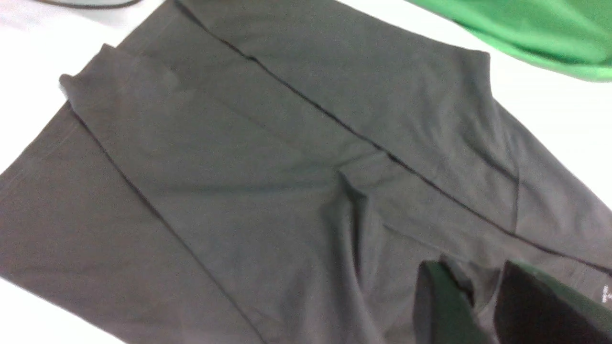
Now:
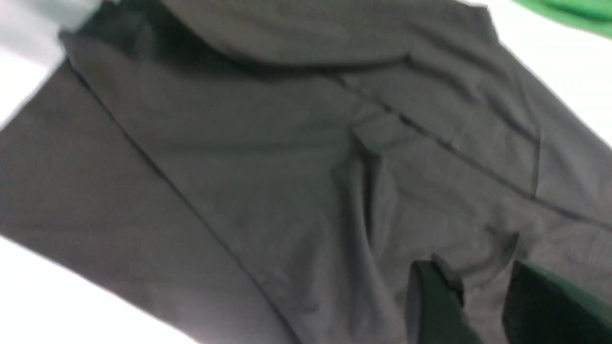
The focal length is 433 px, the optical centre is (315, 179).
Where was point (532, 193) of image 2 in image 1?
[512, 229]
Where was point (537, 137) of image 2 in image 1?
[516, 176]
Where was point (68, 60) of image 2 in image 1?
[68, 103]
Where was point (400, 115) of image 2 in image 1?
[388, 153]
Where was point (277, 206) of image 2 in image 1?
[270, 245]
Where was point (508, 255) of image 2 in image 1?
[490, 291]
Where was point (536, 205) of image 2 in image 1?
[517, 241]
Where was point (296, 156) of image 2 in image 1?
[287, 196]
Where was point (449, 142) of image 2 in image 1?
[433, 181]
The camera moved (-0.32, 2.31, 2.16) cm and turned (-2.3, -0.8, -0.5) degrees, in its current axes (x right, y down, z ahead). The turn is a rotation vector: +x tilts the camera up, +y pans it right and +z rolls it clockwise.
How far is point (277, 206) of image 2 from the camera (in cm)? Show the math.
Same point in image 1: (270, 245)
Lens distortion: small
With the camera's turn undone = (270, 245) rotated by (2.3, 0.8, 0.5) degrees = (276, 227)
Shift in y = 227 - 206 = 21 px
Pixels from centre = 227 - 179 = 48 px
Depth = (focal length · move down - pixels from centre · move ahead) / shift = (433 · 2.31 - 48 · 2.16) / 21 = (1000.23 - 103.68) / 21 = 896.55 / 21 = 42.7 cm
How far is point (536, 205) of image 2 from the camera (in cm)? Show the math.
Same point in image 1: (517, 241)
Lens distortion: small
With the camera's turn undone = (517, 241) rotated by (2.3, 0.8, 0.5) degrees = (523, 225)
Shift in y = 225 - 205 = 20 px
Pixels from centre = 225 - 179 = 46 px
Depth = (focal length · move down - pixels from centre · move ahead) / shift = (433 · 2.31 - 46 · 2.16) / 20 = (1000.23 - 99.36) / 20 = 900.87 / 20 = 45.0 cm
